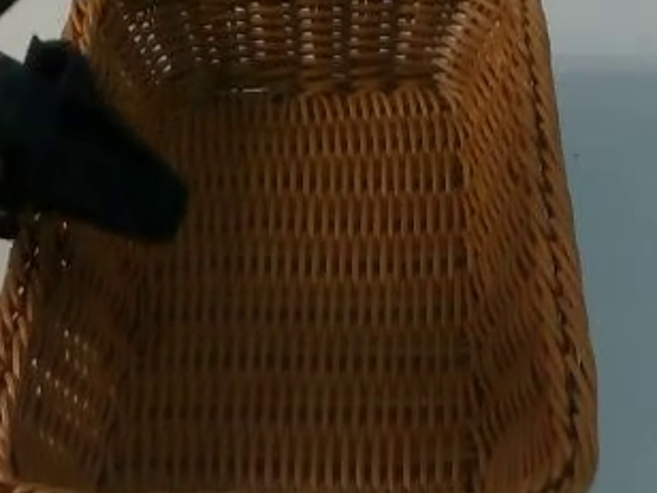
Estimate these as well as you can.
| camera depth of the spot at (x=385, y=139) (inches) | 23 |
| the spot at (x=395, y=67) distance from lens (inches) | 24 |
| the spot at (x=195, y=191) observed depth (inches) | 22 |
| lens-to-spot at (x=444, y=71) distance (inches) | 23 |
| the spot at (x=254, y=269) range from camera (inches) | 21 |
